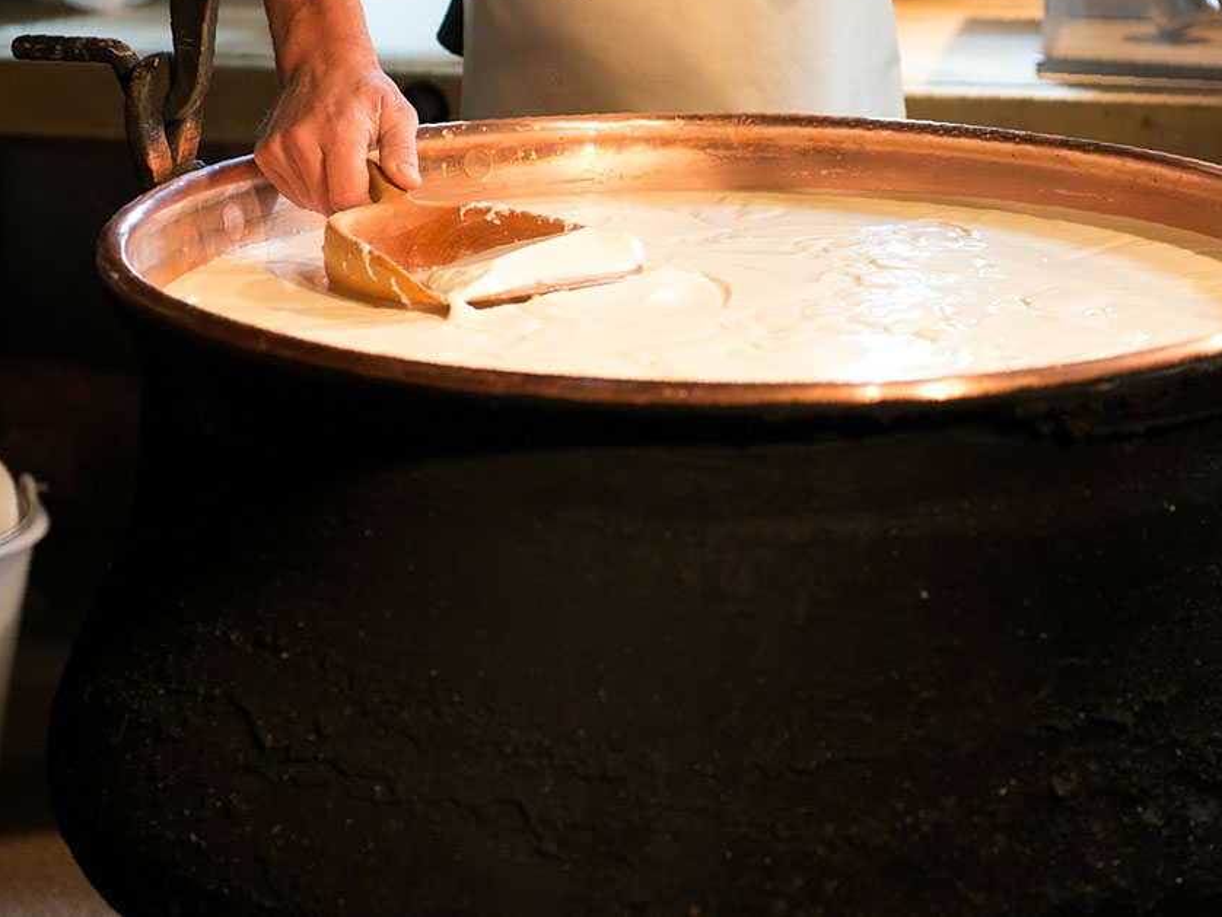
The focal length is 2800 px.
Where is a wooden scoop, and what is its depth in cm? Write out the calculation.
Location: (452, 242)
Opposite edges: (325, 242), (639, 260)
Size in pixels = √((639 − 325)² + (260 − 242)²) = 315 px
Real size ≈ 21.3 cm
Depth = focal length × real size ÷ size in pixels = 2800 × 21.3 ÷ 315 = 189.3 cm
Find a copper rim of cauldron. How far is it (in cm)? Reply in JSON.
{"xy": [760, 161], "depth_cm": 211.7}
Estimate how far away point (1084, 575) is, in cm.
157.4
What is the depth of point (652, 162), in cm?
211.7
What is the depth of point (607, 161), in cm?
210.5
